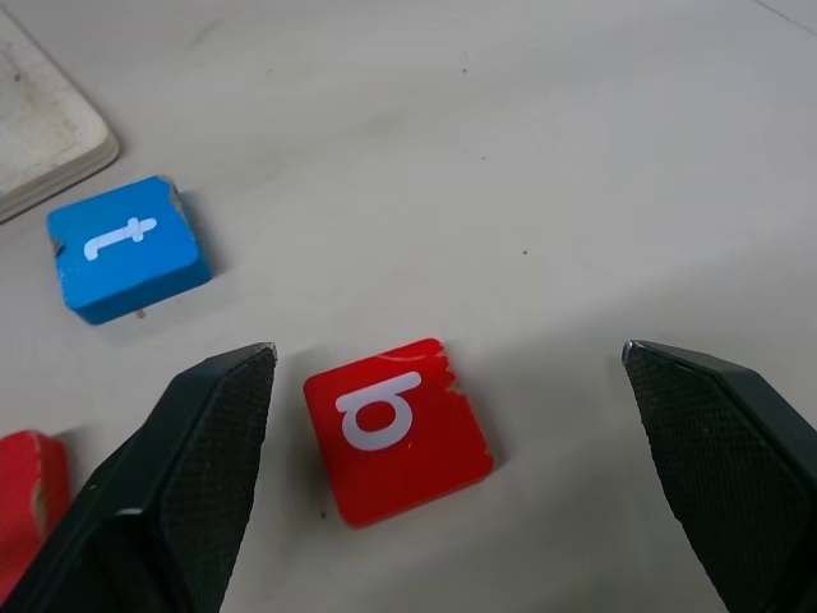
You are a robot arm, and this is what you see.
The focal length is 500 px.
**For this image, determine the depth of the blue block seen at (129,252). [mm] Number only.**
113

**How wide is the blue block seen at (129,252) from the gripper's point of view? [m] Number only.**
0.030

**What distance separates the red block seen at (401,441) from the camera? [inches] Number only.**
3.7

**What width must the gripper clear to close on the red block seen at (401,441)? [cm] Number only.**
3.0

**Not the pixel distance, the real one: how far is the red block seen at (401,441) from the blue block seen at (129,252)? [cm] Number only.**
7.5

